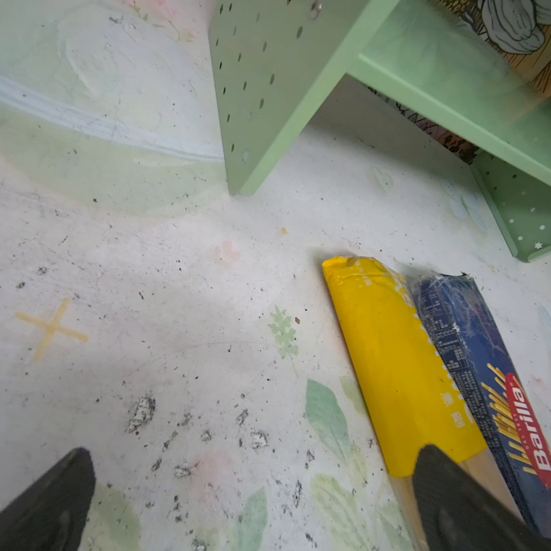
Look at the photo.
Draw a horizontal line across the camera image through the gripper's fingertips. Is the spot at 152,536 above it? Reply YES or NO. NO.
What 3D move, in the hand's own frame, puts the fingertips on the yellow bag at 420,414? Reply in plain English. Move 4.6 inches right, 3.7 inches down and 4.1 inches forward.
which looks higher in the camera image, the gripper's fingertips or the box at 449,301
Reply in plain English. The box at 449,301 is higher in the camera image.
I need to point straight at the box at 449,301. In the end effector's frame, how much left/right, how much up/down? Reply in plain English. The sideways and vertical offset from the gripper's axis to the box at 449,301 is 7.0 inches right and 2.4 inches down.
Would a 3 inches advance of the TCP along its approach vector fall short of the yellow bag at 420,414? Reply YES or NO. YES.
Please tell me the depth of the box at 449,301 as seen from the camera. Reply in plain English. Roughly 11.8 inches.
